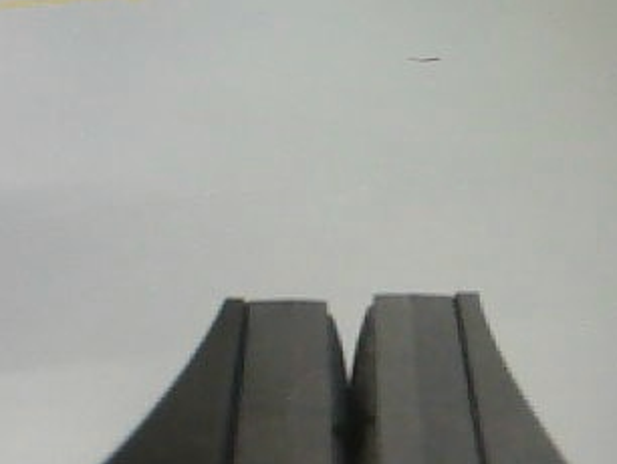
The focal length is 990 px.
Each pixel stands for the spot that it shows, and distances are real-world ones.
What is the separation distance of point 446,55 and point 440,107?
0.858 ft

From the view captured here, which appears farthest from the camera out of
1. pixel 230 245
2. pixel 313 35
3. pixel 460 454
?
pixel 313 35

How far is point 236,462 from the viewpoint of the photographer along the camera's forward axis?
0.321ft

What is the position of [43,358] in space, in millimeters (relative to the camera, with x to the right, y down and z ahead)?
(-393, 184, 1536)

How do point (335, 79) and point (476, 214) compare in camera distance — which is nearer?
point (476, 214)

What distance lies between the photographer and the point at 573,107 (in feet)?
6.635

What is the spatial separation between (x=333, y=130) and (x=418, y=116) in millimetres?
181

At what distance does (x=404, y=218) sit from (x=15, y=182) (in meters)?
0.780

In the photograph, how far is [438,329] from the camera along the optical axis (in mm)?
118

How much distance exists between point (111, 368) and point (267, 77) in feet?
3.144

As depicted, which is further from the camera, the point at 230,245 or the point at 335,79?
the point at 335,79

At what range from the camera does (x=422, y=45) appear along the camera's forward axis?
2.341m

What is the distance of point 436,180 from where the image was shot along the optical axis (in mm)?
1840

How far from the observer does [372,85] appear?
2187 millimetres

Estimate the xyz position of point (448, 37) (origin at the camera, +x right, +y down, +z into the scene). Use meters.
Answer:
(0.341, -0.472, 2.373)

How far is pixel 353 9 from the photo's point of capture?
2.579 metres

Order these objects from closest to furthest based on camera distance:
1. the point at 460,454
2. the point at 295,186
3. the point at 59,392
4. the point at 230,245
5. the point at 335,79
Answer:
the point at 460,454, the point at 59,392, the point at 230,245, the point at 295,186, the point at 335,79

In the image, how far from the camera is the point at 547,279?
1.571m

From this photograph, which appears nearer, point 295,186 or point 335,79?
point 295,186

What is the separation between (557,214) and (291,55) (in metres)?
0.896

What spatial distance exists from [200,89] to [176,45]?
0.933 feet

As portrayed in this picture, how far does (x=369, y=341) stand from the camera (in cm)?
12.5

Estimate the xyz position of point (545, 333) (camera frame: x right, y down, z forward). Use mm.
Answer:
(346, 147, 1470)
